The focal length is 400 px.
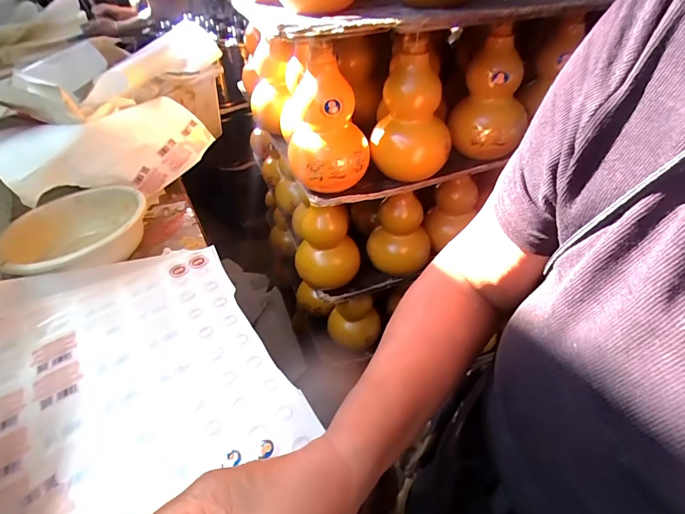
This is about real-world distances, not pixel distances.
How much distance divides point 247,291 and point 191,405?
102.2cm

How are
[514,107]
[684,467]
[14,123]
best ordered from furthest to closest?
[14,123] → [514,107] → [684,467]

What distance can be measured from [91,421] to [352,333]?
1.478ft

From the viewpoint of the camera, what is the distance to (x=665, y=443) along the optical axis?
0.523 feet

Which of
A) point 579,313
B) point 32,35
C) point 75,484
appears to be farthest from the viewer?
point 32,35

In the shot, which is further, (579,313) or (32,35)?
(32,35)

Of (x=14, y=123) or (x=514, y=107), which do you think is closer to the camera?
(x=514, y=107)

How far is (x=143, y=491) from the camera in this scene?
331mm

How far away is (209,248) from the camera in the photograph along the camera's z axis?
55.6cm

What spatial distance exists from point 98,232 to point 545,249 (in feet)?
2.055

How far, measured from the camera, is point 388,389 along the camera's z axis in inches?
10.72

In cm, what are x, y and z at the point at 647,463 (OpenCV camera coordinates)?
(12.5, 8.5, 16.2)

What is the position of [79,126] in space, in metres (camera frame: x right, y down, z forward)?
(-0.363, -0.179, 0.545)

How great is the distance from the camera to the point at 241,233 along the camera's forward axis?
148.8 centimetres

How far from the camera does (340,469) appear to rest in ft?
0.734

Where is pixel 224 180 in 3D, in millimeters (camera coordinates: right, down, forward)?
(-408, -264, 1363)

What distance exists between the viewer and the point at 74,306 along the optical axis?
486mm

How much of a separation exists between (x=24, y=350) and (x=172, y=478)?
0.252 metres

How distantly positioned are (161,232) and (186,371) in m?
0.291

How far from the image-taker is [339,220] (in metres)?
0.571

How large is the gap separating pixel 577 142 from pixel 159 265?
0.509 metres

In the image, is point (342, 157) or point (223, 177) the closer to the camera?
point (342, 157)

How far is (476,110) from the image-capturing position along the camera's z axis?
521mm
